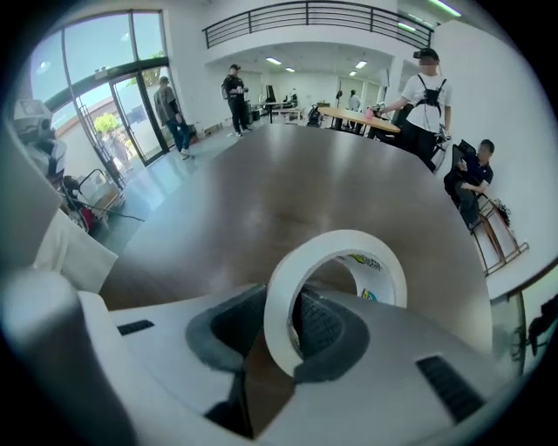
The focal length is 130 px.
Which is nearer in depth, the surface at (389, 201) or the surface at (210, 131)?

surface at (389, 201)

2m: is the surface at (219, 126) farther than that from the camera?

yes

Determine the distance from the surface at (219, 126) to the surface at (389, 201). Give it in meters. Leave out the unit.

5.35

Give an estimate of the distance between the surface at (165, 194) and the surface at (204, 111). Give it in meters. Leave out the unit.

3.42

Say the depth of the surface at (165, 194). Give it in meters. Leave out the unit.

1.65

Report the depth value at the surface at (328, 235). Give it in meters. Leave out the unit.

0.10

